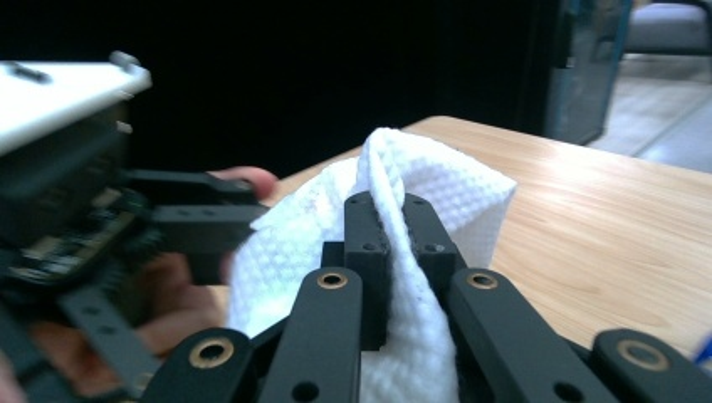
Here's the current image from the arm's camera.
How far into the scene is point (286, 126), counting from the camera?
Approx. 114.5cm
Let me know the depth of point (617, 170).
Approx. 41.9cm
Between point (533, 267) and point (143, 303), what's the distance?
Approx. 28.4cm
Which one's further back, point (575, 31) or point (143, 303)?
Point (575, 31)
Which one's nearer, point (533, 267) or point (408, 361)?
Point (408, 361)
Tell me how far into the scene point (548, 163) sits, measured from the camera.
Approx. 45.3cm
